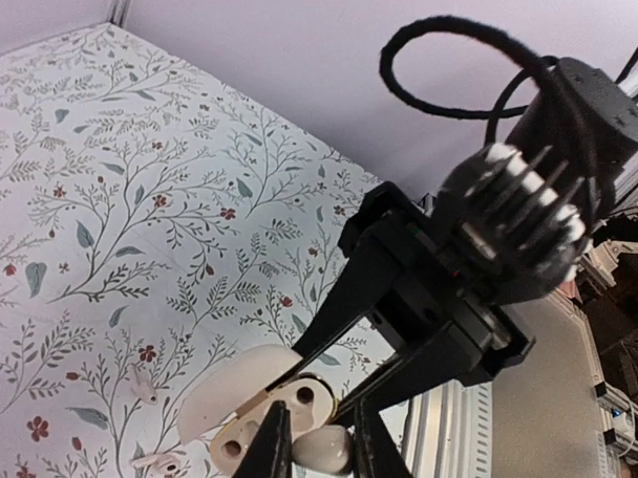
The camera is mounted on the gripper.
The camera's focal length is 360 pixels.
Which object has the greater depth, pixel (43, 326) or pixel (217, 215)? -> Pixel (217, 215)
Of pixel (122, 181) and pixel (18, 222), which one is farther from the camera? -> Pixel (122, 181)
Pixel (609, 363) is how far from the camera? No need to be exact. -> 2379 mm
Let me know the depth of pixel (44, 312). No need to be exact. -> 215 mm
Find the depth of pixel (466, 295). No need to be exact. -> 135 mm
